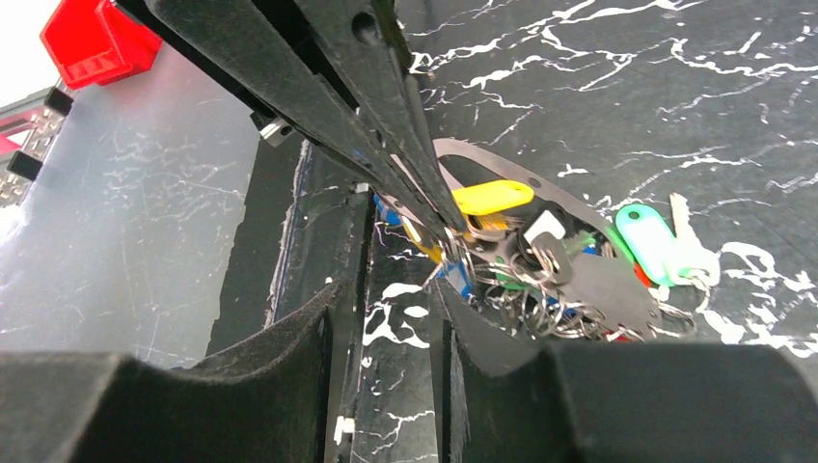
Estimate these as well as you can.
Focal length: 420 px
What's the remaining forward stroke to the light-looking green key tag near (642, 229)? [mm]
61
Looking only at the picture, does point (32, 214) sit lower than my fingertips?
no
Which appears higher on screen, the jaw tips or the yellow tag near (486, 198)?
the yellow tag near (486, 198)
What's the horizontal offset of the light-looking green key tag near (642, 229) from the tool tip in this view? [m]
0.133 to the right
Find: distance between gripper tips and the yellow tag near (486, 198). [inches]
2.3
